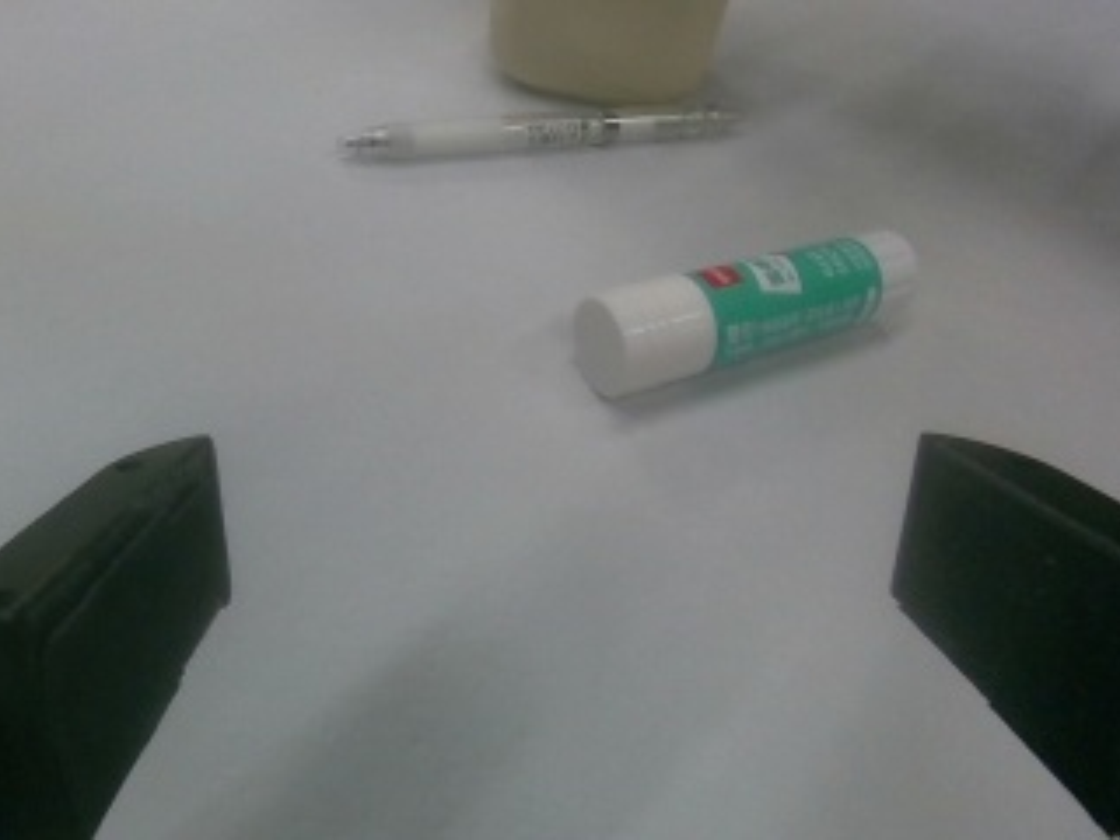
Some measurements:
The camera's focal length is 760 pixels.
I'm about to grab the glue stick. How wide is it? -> about 2.4 cm
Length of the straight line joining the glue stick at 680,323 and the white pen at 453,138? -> about 11.4 cm
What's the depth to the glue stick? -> about 18.0 cm
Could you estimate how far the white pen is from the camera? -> about 25.0 cm
